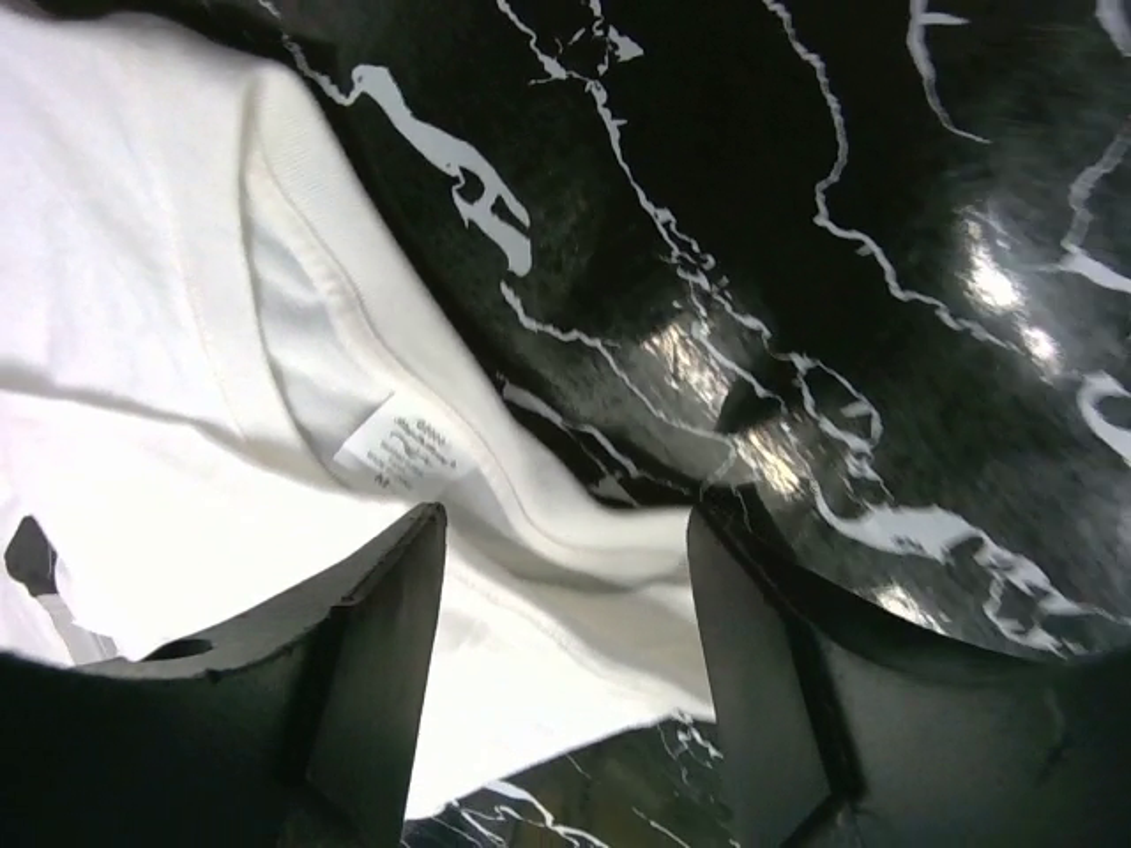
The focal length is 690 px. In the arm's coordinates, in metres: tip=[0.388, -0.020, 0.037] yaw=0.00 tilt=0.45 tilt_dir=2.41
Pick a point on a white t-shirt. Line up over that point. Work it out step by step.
White t-shirt: at (237, 384)
Going straight down, the gripper lands at: (605, 448)
Error right in the image ≈ -0.110 m
Error up in the image ≈ 0.002 m
Image right, in the arm's axes = (cos(yaw), sin(yaw)) = (cos(0.00), sin(0.00)) = (1.000, 0.000)
Image up, in the arm's axes = (-sin(yaw), cos(yaw)) = (0.000, 1.000)
Move = error right × image right + error up × image up = -0.110 × (1.000, 0.000) + 0.002 × (0.000, 1.000) = (-0.110, 0.002) m
New position = tip + move = (0.388, -0.020) + (-0.110, 0.002) = (0.278, -0.018) m
Distance to move = √((-0.110)² + 0.002²) = 0.110 m
Lined up already (within 0.02 m)? 0.110 ≥ 0.02, so no
